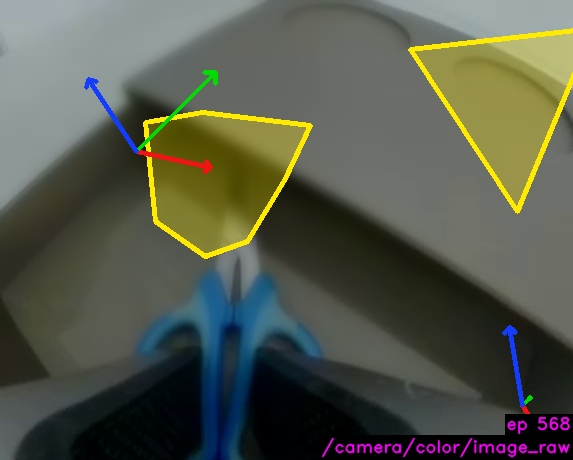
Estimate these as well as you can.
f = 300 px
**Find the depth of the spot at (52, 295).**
5 inches

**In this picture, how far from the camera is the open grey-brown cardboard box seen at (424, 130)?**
5 inches

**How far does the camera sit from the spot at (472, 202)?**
4 inches

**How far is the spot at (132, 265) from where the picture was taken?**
5 inches

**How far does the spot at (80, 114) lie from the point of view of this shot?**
8 inches

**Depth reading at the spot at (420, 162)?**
5 inches

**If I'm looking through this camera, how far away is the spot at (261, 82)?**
5 inches

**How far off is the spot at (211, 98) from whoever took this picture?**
5 inches

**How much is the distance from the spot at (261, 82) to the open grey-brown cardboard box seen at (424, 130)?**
3 inches

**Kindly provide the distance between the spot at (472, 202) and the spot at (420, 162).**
1 inch

